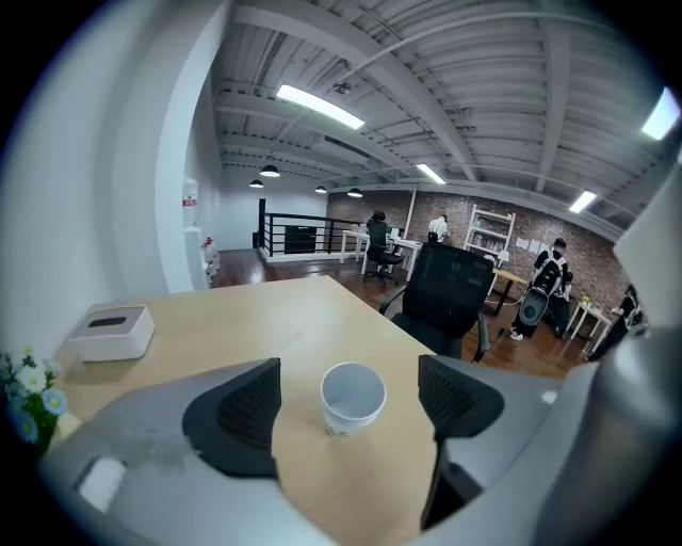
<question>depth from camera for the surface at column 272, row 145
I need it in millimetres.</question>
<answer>The camera is 3070 mm from the surface at column 272, row 145.</answer>
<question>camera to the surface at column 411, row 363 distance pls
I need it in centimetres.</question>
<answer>Around 31.4 cm.</answer>
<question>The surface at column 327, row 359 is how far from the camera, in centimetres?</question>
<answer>About 29.5 cm from the camera.</answer>
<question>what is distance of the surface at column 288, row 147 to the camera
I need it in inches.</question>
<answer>128.3 in, roughly.</answer>
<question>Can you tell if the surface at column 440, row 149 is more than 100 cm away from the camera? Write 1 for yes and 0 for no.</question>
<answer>1</answer>
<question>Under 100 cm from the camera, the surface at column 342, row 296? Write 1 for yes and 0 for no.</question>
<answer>1</answer>
